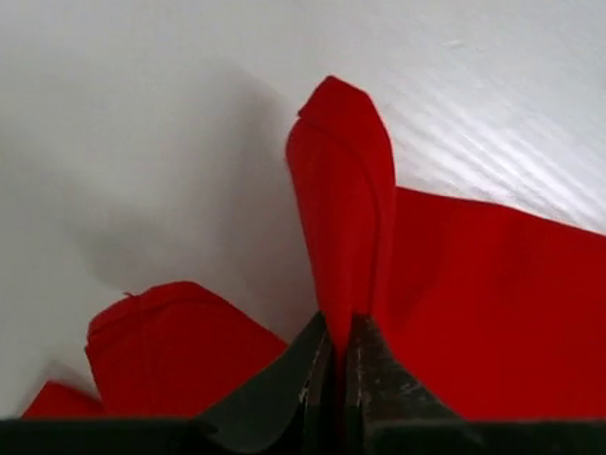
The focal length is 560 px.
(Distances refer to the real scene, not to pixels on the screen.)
the point at 67,437 distance from the point at 235,195 = 171 mm
the point at 236,341 distance from lens = 201 mm
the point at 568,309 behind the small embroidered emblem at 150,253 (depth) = Not in view
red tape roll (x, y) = Red tape roll not visible
